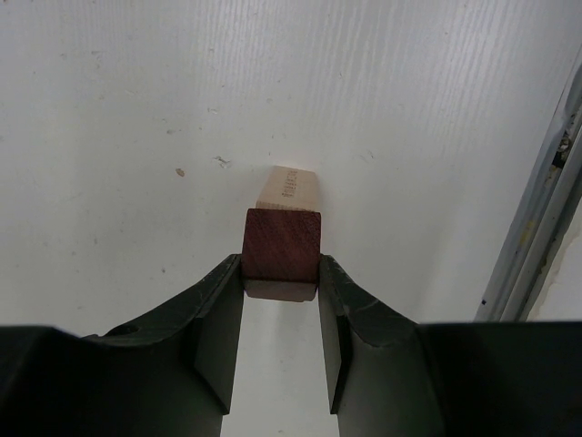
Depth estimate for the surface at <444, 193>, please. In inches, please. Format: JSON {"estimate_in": 8.4}
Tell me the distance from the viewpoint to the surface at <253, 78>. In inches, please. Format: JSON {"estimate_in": 7.7}
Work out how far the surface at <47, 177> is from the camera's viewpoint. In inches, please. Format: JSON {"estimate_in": 8.7}
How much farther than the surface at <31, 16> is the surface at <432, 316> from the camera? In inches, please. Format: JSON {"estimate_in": 2.1}
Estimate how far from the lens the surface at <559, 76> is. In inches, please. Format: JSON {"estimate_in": 7.4}
